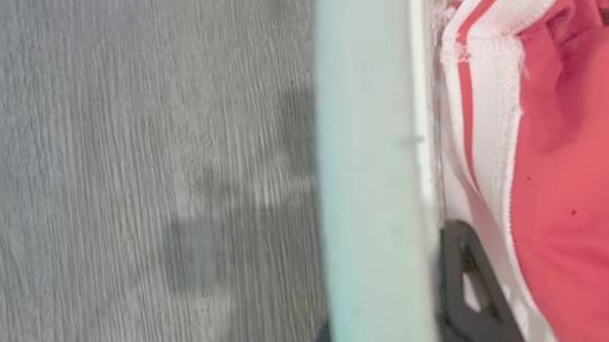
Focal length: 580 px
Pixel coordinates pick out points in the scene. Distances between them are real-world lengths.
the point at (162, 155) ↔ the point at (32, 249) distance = 0.095 m
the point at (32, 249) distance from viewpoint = 0.388 m
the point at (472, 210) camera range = 0.142 m
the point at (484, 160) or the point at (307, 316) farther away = the point at (307, 316)
